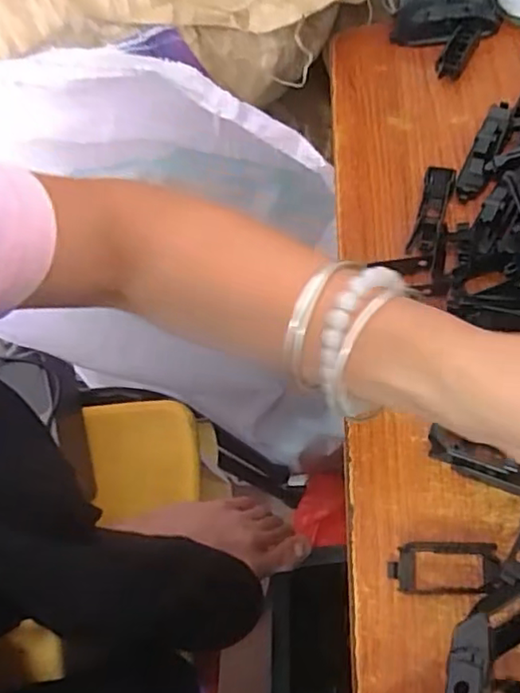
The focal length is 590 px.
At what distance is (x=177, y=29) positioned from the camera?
499mm

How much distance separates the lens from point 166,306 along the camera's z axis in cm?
28.5

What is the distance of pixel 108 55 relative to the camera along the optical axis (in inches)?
17.84

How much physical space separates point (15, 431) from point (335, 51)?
0.364 m

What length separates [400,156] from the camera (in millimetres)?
396

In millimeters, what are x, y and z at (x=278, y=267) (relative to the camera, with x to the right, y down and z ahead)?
(11, -31, 246)

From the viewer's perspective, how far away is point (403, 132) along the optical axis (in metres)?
0.407

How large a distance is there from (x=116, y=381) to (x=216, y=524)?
0.187 m

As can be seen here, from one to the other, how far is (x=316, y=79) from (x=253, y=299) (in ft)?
1.535

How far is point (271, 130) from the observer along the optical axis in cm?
45.1

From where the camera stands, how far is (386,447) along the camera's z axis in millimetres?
297

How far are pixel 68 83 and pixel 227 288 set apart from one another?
28.4cm

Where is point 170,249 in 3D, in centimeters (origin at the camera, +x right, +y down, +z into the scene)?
(-3.2, -3.9, 26.4)

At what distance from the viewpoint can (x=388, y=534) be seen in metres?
0.275

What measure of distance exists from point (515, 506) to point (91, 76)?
1.315 ft

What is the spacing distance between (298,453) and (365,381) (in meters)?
0.596

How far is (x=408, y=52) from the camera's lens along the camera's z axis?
1.442 ft

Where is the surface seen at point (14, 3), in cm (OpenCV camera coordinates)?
(-17.7, -26.4, 53.3)
